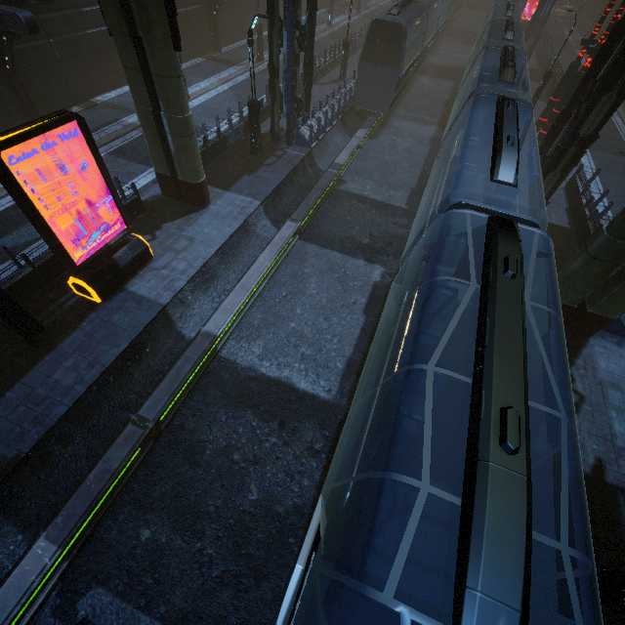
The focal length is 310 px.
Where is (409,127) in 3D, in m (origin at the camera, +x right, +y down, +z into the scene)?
(7.36, -14.01, 23.66)

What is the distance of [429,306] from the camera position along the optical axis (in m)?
6.14

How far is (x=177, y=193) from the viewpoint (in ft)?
44.0

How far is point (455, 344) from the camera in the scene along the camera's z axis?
654 cm

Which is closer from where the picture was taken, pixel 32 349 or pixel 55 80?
pixel 32 349

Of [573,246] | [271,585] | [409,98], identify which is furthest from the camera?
[409,98]

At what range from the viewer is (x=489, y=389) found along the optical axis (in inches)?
144

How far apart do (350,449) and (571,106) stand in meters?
18.2

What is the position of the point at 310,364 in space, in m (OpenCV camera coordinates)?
(-0.08, 1.78, 10.66)

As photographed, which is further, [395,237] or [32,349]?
[395,237]

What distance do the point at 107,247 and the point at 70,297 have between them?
2159 millimetres

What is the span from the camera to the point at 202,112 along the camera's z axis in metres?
19.9

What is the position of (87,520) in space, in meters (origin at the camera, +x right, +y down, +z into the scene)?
(-5.34, 4.95, 7.42)

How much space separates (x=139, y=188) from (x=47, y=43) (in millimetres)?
11085

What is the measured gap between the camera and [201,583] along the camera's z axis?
705cm

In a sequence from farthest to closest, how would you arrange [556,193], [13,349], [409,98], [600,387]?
[409,98]
[556,193]
[600,387]
[13,349]

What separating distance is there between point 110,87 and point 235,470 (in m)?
25.6

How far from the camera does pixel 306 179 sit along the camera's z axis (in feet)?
56.8

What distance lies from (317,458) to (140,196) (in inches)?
478

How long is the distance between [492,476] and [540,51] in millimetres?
51398

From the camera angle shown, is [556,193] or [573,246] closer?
[573,246]

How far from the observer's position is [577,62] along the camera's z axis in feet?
62.3

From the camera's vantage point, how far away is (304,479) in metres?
8.49
